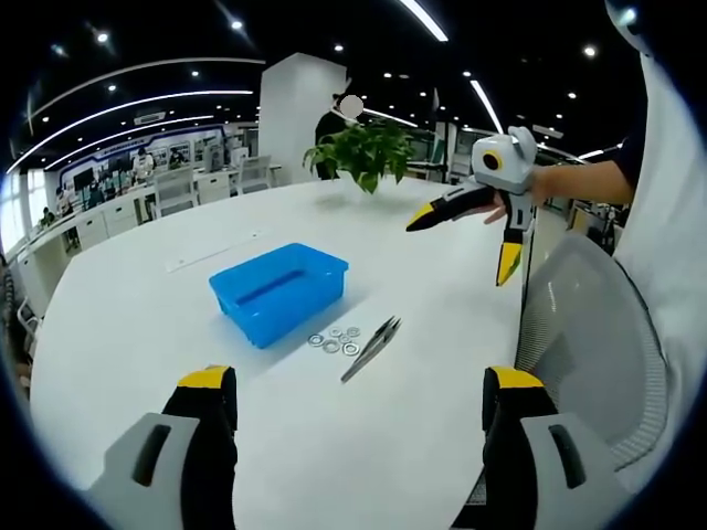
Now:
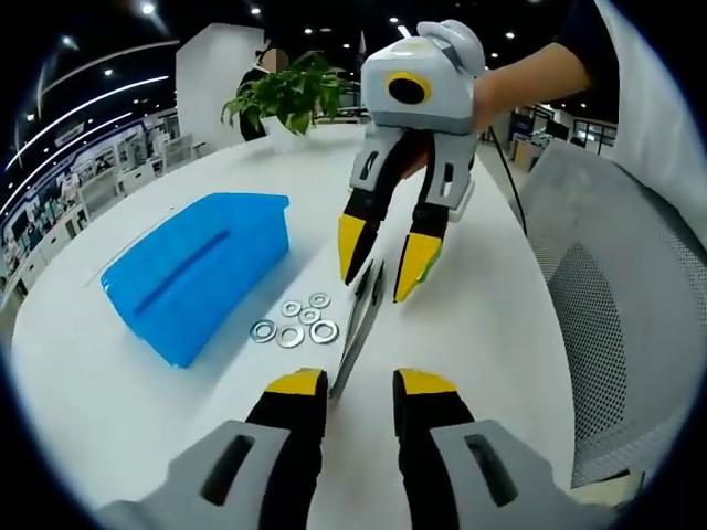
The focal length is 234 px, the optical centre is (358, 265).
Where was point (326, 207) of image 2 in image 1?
[380, 267]
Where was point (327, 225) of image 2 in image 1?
[374, 283]
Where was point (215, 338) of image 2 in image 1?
[285, 337]
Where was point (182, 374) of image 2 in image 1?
[258, 353]
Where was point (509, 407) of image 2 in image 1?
[443, 420]
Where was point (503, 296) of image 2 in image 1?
[473, 355]
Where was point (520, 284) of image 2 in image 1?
[493, 350]
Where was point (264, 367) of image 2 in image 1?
[312, 358]
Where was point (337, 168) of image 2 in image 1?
[393, 232]
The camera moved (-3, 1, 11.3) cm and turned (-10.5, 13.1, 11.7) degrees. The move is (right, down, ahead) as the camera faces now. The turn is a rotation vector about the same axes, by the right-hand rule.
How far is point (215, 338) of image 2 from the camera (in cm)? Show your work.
Same point in image 1: (285, 337)
Lens distortion: too large to triangulate
Depth ≈ 14.0 cm
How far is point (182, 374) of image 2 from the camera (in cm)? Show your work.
Same point in image 1: (258, 353)
Lens distortion: too large to triangulate
Depth ≈ 11.2 cm
